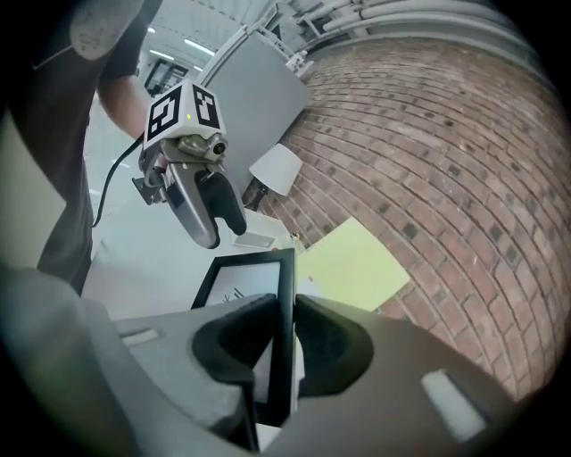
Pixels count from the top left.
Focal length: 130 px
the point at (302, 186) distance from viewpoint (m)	0.609
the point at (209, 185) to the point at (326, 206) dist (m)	0.423
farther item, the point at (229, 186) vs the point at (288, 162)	point at (288, 162)
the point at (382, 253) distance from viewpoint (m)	0.298
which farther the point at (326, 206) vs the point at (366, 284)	point at (326, 206)
